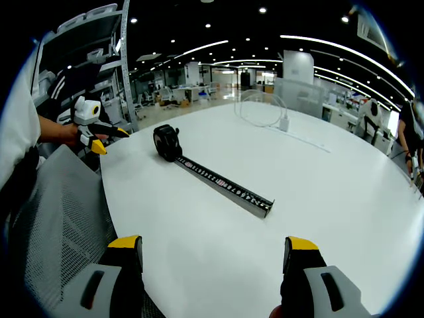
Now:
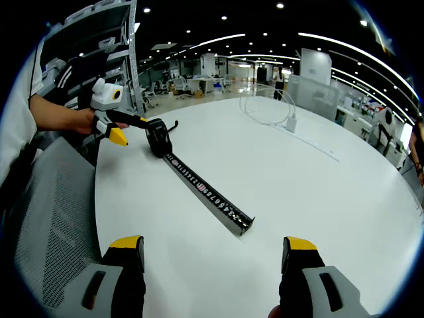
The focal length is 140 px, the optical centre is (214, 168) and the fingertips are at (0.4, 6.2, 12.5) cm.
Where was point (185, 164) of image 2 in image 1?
[200, 164]
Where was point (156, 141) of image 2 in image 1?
[166, 146]
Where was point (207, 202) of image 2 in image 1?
[229, 194]
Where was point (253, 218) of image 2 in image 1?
[273, 201]
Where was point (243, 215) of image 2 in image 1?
[264, 200]
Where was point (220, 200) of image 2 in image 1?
[240, 191]
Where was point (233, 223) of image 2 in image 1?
[256, 208]
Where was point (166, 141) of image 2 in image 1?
[176, 146]
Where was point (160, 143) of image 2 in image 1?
[170, 148]
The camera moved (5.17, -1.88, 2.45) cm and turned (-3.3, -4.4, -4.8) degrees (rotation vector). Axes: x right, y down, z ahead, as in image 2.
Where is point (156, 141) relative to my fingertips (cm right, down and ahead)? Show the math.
Same point in image 1: (166, 146)
Lens distortion: too large to triangulate
Depth ≈ 30.9 cm
Right of the camera ≈ -13.8 cm
Down from the camera ≈ -6.4 cm
Offset = (right, down, depth) − fingertips = (-13.8, -6.4, 30.9) − (0.4, 6.2, 12.5) = (-14.2, -12.6, 18.4) cm
Between the fingers? no
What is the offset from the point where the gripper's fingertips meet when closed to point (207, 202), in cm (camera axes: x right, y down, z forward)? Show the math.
Same point in image 1: (229, 194)
Lens distortion: small
Without the rotation = (229, 194) rotated by (3.3, 4.4, 4.8) degrees = (238, 188)
Shift in x = 238 − 207 = 31 px
Pixels from centre = 238 − 214 = 24 px
Depth = (focal length × move right − pixels from centre × move ahead) / shift = (140 × 5.17 − 24 × 2.45) / 31 = (723.8 − 58.8) / 31 = 665 / 31 = 21.5 cm
Right of the camera = (x − centre x) × depth / focal length = (207 − 214) × 21.5 / 140 = -1.1 cm
Down from the camera = (y − centre y) × depth / focal length = (202 − 168) × 21.5 / 140 = 5.2 cm
Offset = (right, down, depth) − fingertips = (-1.1, 5.2, 21.5) − (0.4, 6.2, 12.5) = (-1.5, -1.0, 9.0) cm
Between the fingers? no
